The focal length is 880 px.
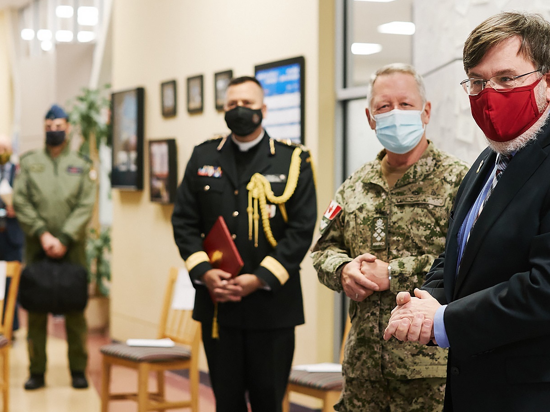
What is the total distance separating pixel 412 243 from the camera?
2768 millimetres

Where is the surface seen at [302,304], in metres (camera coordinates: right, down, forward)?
(0.11, 0.41, 3.67)

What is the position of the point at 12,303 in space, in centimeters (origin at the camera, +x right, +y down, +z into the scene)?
(-168, 62, 567)

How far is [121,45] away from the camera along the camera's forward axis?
27.0 ft

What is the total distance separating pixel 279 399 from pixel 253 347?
231 mm

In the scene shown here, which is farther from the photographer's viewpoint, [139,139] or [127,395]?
[139,139]

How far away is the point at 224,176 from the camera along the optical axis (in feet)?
12.1

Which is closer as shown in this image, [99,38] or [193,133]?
[193,133]

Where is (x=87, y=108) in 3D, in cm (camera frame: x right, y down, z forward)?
(-189, -98, 888)

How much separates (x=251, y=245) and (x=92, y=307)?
5.62 meters

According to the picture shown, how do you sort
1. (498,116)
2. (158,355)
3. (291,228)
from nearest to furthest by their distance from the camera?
(498,116)
(291,228)
(158,355)

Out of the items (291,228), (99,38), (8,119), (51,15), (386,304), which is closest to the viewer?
(386,304)

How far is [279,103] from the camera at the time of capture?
18.8ft

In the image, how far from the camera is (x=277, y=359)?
11.7ft

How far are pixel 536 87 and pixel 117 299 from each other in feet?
22.4

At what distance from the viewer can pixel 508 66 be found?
1805 millimetres

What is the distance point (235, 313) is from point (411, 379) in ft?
3.46

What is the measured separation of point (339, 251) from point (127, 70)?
5.57m

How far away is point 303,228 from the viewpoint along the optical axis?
3649mm

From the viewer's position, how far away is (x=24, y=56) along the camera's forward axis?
13.6m

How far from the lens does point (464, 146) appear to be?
12.8ft

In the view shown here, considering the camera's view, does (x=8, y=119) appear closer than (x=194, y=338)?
No

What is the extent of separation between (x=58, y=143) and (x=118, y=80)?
210 centimetres
